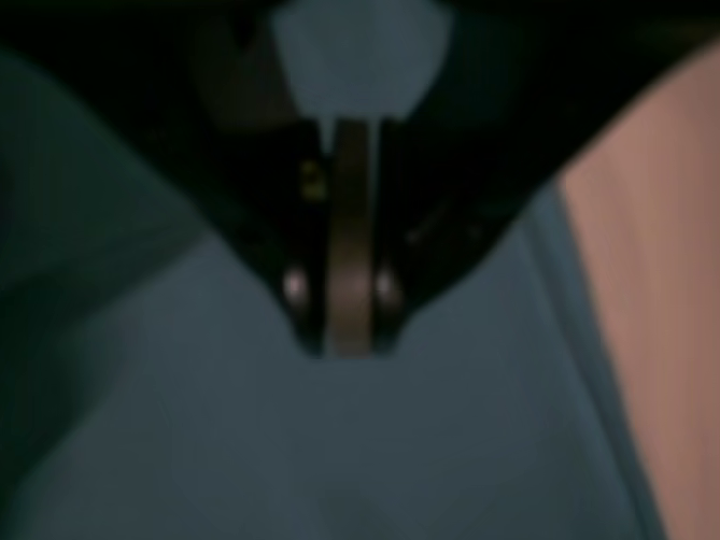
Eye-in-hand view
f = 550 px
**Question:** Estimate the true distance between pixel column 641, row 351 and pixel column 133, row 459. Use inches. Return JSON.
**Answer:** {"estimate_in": 11.0}

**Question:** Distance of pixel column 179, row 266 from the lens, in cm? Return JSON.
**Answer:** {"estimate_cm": 19.1}

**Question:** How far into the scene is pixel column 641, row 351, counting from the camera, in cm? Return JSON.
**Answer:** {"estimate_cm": 33.0}

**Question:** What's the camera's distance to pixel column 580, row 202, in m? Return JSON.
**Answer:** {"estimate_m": 0.318}

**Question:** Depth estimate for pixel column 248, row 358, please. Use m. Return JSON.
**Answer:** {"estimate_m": 0.200}

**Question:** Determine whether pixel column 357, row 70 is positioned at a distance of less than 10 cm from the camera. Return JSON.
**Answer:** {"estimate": false}

